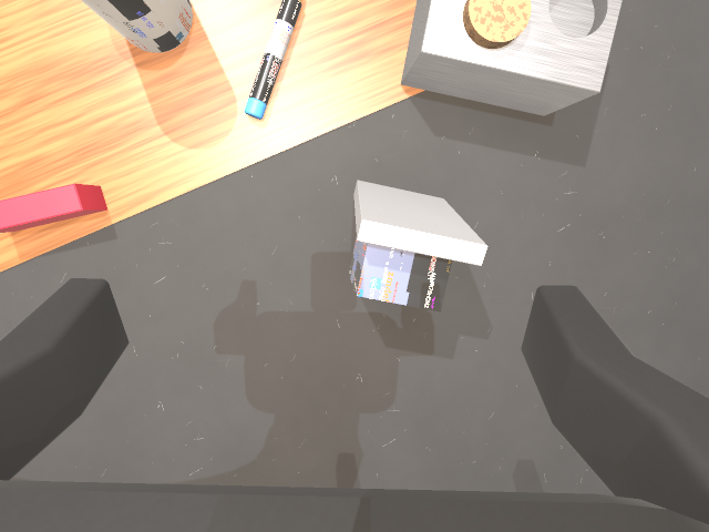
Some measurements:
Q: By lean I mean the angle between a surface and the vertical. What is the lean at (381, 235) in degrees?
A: 76 deg
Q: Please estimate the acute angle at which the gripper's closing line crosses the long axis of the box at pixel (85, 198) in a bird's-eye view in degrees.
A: 14 deg
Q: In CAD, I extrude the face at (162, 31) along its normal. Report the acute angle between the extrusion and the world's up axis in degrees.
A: 90 deg
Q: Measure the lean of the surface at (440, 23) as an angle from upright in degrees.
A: 90 deg
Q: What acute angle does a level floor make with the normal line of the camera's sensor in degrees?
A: 82 deg
